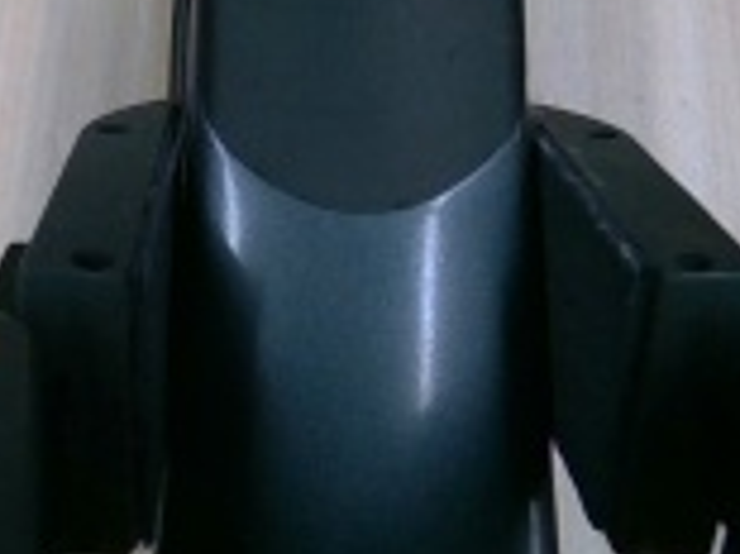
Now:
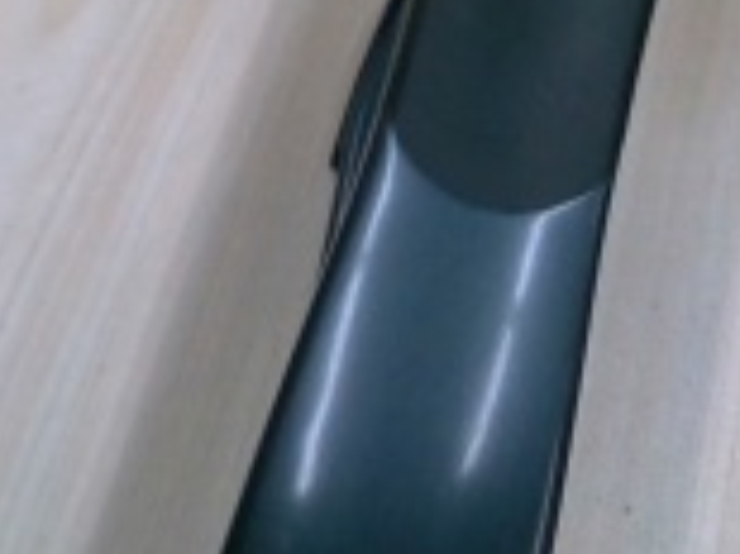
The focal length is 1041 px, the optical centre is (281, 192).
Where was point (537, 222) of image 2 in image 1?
moved
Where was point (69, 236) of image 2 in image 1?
out of view
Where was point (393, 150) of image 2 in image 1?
moved
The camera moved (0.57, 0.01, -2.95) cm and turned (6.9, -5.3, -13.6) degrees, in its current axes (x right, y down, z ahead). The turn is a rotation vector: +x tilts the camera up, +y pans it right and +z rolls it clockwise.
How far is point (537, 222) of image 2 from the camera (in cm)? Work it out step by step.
Match in image 1: it moved, so can't triangulate
Estimated depth ~ 12.1 cm
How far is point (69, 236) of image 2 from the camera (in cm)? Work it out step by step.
Match in image 1: out of view, so can't triangulate
Estimated depth ~ 21.8 cm
